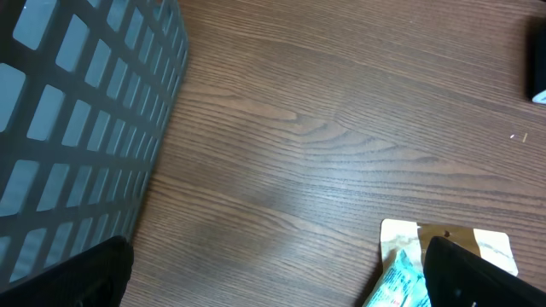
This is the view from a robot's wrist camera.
* **pixel (358, 37) depth value (millimeters):** 369
* **pixel (114, 28) vs pixel (194, 182) closest:** pixel (114, 28)
* **pixel (472, 225) distance from lens (millimeters):** 343
* **camera range to pixel (464, 141) (millimeters):** 356
* **pixel (199, 251) observed depth (millimeters):** 328
* **distance from camera to pixel (160, 110) (millimeters):** 299
